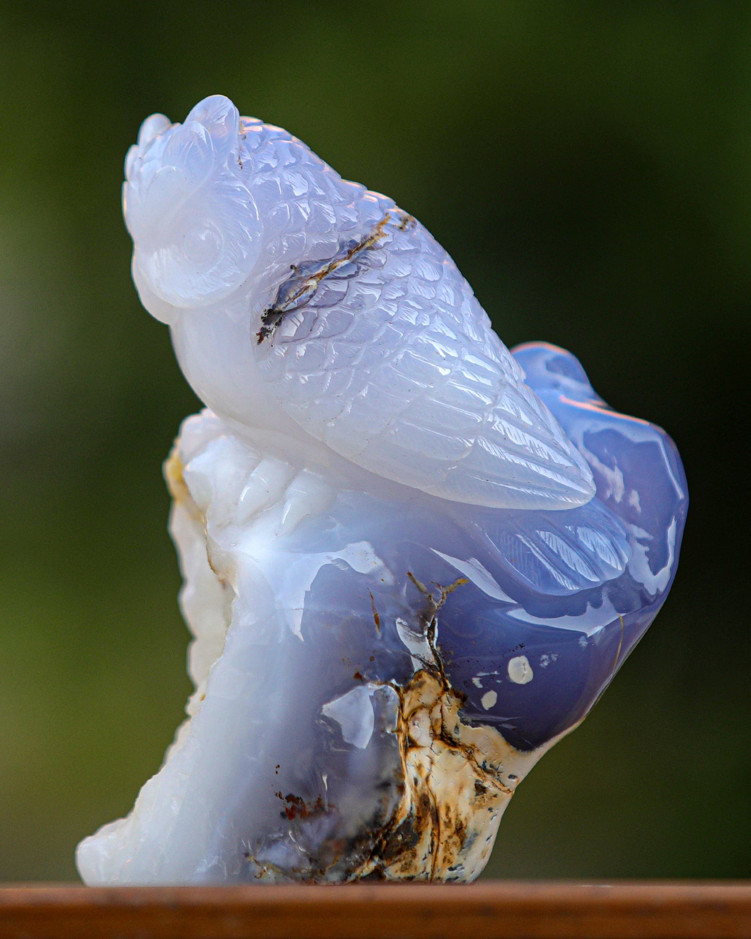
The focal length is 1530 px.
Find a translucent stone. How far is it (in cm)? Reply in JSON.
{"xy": [370, 532], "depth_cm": 16.0}
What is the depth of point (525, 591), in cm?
16.1
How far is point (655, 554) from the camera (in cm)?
16.9
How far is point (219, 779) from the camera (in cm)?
15.5
